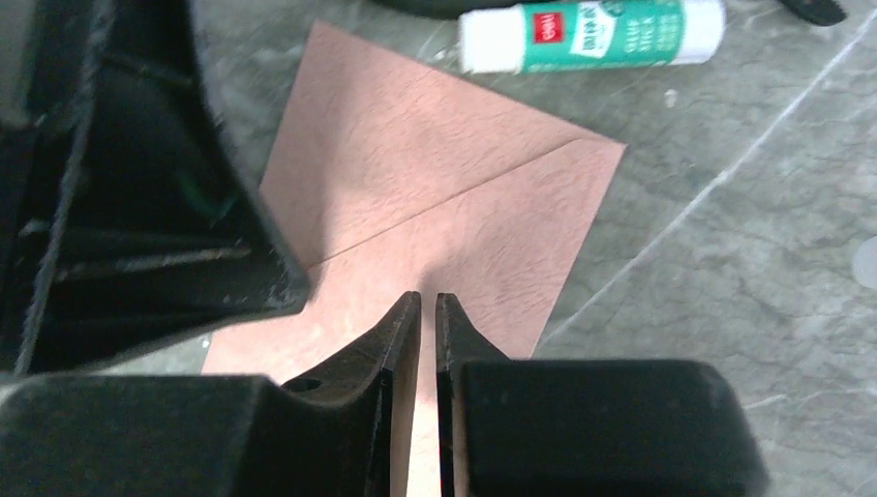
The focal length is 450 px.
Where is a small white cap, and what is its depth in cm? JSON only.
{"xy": [491, 28], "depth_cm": 13.0}
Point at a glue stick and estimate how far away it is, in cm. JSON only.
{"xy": [616, 33], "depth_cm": 13.0}
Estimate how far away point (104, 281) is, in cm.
9.4
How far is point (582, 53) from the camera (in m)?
0.132
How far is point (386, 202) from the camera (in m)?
0.153
